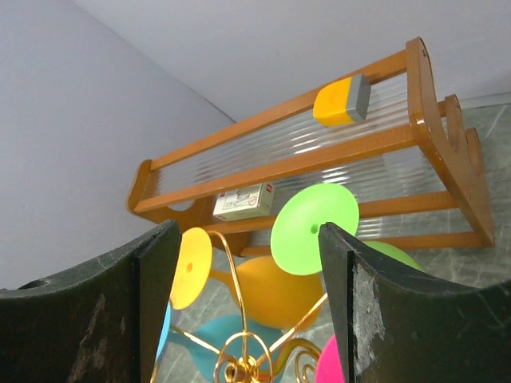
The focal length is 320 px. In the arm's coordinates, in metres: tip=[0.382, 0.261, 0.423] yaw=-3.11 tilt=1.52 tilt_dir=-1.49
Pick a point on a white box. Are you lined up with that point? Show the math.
White box: pixel (251, 201)
Spot straight below the gripper: (358, 282)
Error right in the picture ≈ -0.206 m
Error up in the picture ≈ 0.210 m
Picture right, in the arm's axes = (cos(yaw), sin(yaw)) = (cos(-3.11), sin(-3.11)) = (-1.000, -0.032)
Picture up, in the arm's axes = (-sin(yaw), cos(yaw)) = (0.032, -1.000)
Move = error right × picture right + error up × picture up = -0.206 × (-1.000, -0.032) + 0.210 × (0.032, -1.000) = (0.213, -0.203) m
New position = tip + move = (0.382, 0.261) + (0.213, -0.203) = (0.595, 0.058) m
Distance to move = √(0.213² + (-0.203)²) = 0.294 m
Lined up (within 0.02 m)? 0.294 ≥ 0.02, so no
